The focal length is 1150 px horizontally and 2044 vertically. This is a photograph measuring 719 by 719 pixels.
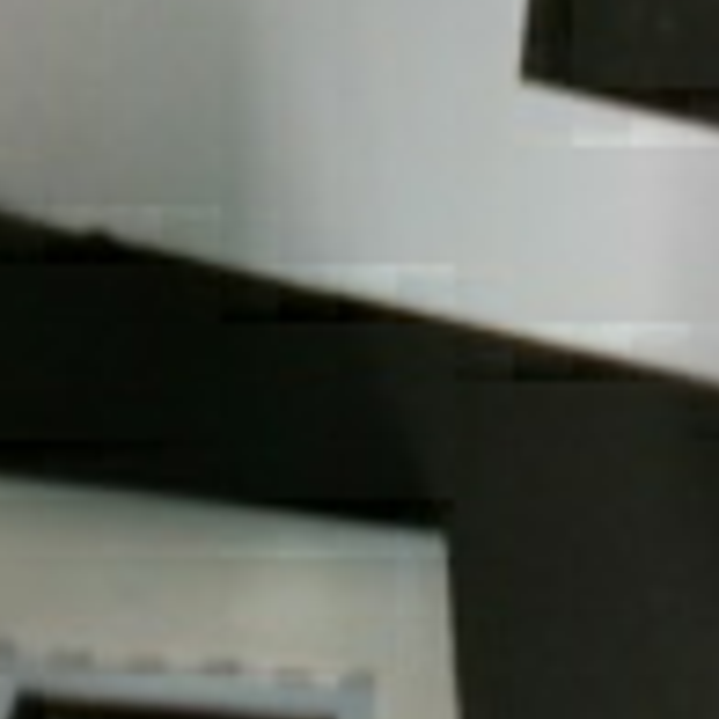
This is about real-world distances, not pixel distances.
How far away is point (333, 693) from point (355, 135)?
22 millimetres

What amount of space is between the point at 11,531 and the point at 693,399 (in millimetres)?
51

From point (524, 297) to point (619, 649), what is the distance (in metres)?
0.019

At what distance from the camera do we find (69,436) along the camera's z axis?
8.9 cm

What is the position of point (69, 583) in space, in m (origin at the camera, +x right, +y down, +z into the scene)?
(-0.020, 0.009, 0.083)

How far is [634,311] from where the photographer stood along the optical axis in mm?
86

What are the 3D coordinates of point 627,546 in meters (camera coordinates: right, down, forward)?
(0.021, 0.008, 0.090)

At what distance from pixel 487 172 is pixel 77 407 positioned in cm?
3.2

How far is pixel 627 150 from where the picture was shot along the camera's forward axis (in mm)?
84

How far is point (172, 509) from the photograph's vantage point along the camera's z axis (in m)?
0.089

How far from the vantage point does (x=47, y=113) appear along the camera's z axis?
8.4 centimetres

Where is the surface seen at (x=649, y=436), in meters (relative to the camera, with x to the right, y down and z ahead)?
(0.022, 0.003, 0.088)

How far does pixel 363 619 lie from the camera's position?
84mm

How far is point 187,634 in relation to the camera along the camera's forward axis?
3.18 inches

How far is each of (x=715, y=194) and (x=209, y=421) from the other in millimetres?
39

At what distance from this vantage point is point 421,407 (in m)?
0.088

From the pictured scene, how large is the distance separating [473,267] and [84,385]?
3.0 cm

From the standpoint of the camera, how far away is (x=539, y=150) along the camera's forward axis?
0.275ft
